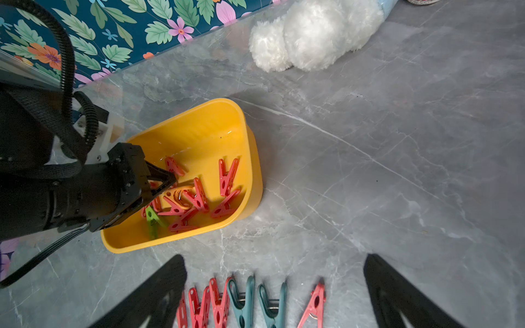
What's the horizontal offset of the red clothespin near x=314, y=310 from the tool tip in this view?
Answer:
Close to 4.8 cm right.
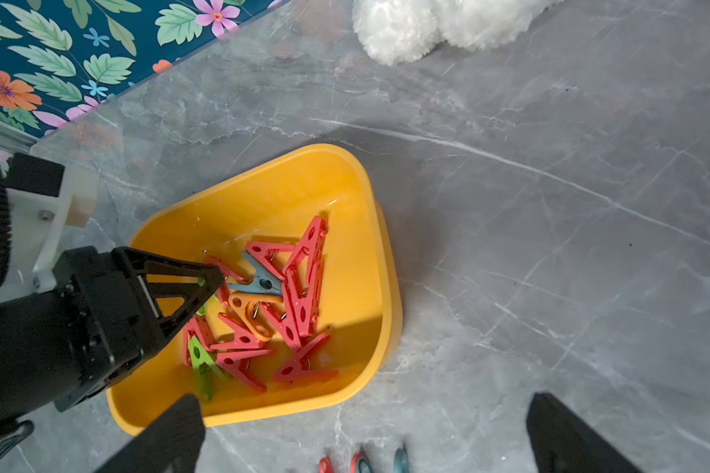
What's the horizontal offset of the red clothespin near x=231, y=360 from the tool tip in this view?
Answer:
Close to 11.0 cm left.
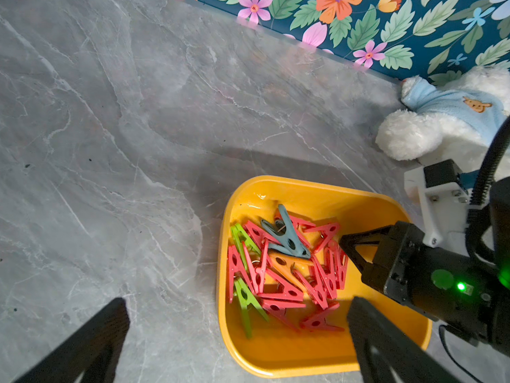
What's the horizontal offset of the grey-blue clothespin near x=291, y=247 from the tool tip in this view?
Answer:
Close to 5.7 cm right.
